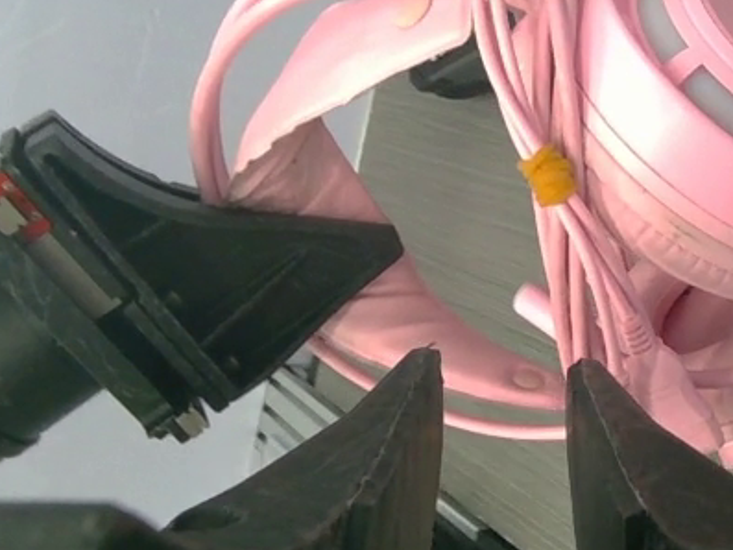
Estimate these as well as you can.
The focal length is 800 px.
* **distance camera to the spot at (x=204, y=209):** 263mm
* **distance camera to the spot at (x=231, y=445):** 843mm
* **distance the spot at (x=294, y=394) to the spot at (x=597, y=39):** 655mm
* **closest to lens, the spot at (x=597, y=39) or the spot at (x=462, y=270):** the spot at (x=597, y=39)
